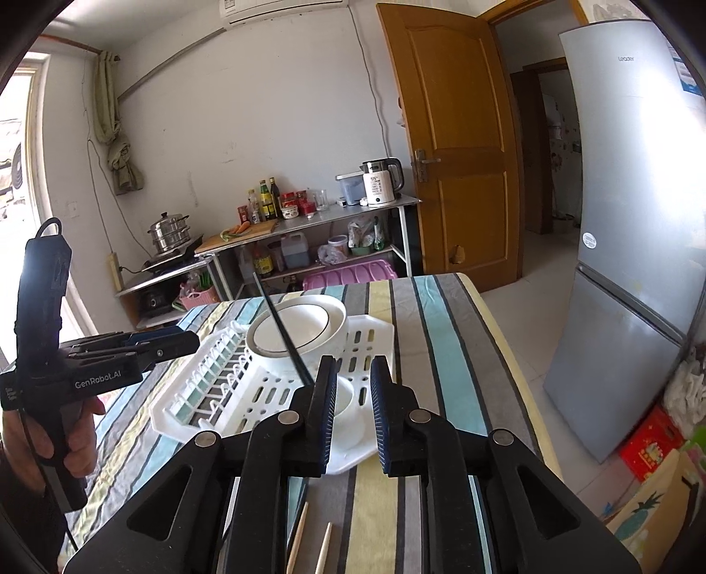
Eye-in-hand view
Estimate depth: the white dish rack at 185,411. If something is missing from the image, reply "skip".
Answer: 339 mm.
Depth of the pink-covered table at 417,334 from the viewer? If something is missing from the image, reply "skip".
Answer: skip
